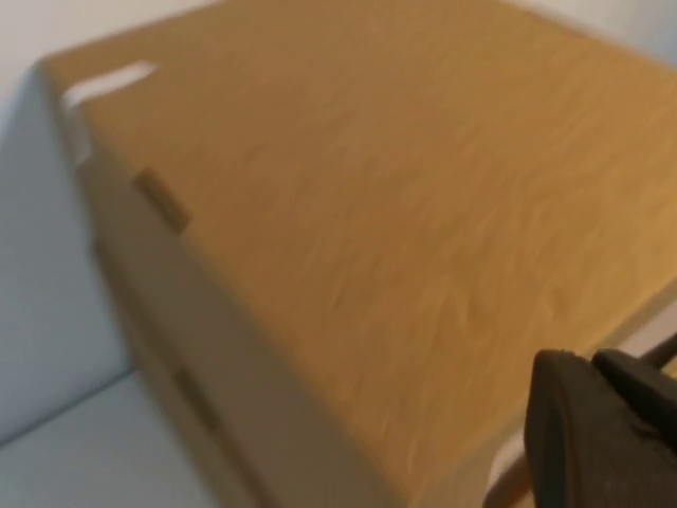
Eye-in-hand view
Q1. Of the spot at pixel (x=570, y=465) and the spot at pixel (x=122, y=431), which is a longer way from the camera? Use a full sentence.
A1. Out of the spot at pixel (x=570, y=465) and the spot at pixel (x=122, y=431), the one further from the camera is the spot at pixel (x=122, y=431).

Q2. Distance to the spot at pixel (x=72, y=328) exceeds distance to the spot at pixel (x=583, y=438) by how much? Use a full sentence.
A2. The extra depth of the spot at pixel (x=72, y=328) over the spot at pixel (x=583, y=438) is 28.9 cm.

Q3. distance from camera to the spot at pixel (x=125, y=418)? Use a full sentence.
A3. The estimated depth of the spot at pixel (x=125, y=418) from the camera is 41.9 cm.

